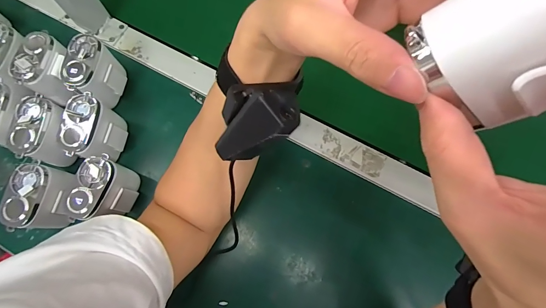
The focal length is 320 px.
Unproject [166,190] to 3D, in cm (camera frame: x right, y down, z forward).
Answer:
(-10.7, 3.6, 31.5)

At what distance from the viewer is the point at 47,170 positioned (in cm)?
33.8

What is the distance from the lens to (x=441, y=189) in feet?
0.448

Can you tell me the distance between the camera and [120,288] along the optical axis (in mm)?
220

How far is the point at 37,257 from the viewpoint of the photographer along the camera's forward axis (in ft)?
0.758

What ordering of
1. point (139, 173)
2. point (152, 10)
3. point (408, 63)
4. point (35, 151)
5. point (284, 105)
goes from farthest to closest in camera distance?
point (152, 10) → point (139, 173) → point (35, 151) → point (284, 105) → point (408, 63)

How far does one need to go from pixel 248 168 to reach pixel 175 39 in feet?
1.646

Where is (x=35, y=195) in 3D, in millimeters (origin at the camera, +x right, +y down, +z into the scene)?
(-250, 44, 323)

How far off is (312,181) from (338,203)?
43 mm

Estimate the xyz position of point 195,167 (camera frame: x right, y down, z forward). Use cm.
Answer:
(-7.1, 1.2, 28.6)

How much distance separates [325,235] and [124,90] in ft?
1.096

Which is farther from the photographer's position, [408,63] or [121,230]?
[121,230]

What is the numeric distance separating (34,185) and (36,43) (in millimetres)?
174

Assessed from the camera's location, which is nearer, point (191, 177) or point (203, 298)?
point (191, 177)

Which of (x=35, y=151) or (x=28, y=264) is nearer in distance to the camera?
(x=28, y=264)

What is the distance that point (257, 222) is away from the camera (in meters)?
0.403

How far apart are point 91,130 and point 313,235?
0.955 ft

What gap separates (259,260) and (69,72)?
318 mm

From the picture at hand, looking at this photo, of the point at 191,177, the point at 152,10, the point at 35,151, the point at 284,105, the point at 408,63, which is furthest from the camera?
the point at 152,10

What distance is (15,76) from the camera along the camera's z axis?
351mm

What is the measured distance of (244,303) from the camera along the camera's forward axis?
0.383 meters

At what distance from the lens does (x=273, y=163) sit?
0.417m

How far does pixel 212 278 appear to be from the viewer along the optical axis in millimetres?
382
